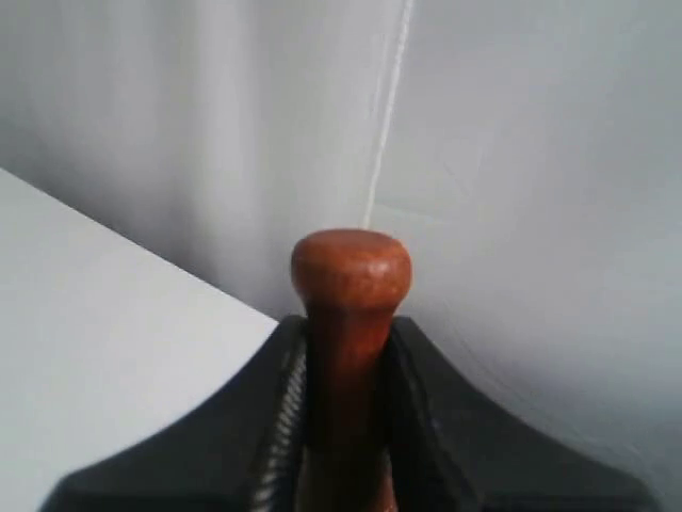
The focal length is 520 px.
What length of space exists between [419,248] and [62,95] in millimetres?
587

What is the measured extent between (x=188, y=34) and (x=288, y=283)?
0.321 m

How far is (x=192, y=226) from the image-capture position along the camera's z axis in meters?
0.746

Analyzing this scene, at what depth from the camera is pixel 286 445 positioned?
0.065m

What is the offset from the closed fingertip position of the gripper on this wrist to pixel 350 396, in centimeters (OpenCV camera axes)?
(0.0, -0.2, -1.8)

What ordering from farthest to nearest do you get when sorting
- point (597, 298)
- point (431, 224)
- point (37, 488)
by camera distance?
1. point (431, 224)
2. point (597, 298)
3. point (37, 488)

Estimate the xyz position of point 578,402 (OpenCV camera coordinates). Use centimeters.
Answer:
(24.1, 17.0, 53.6)

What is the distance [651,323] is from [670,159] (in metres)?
0.150

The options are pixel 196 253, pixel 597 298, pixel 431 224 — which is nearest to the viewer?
pixel 597 298

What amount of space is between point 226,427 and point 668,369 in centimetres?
51.3

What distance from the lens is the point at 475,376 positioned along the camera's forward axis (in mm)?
592

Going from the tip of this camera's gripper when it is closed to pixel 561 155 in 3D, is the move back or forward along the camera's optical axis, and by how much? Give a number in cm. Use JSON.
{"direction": "forward", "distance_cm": 32.2}

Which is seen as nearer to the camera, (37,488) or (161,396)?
(37,488)

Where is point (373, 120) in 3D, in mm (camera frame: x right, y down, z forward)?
(33, -111, 511)

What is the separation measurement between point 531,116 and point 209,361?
393 millimetres

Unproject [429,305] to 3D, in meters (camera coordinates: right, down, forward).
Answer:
(0.101, 0.080, 0.586)

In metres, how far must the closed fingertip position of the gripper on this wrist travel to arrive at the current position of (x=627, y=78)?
0.376

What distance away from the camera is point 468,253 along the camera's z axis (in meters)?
0.530

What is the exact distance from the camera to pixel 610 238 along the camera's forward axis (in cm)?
45.0

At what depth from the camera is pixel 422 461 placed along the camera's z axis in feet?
0.202

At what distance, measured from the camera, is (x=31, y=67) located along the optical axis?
2.623 feet

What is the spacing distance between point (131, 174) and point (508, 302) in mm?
553

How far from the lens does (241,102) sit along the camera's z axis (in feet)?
1.947

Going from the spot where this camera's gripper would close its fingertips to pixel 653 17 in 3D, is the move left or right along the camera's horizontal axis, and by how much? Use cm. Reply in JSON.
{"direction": "right", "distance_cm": 21.7}

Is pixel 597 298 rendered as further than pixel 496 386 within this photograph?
No

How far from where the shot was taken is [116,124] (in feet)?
2.426
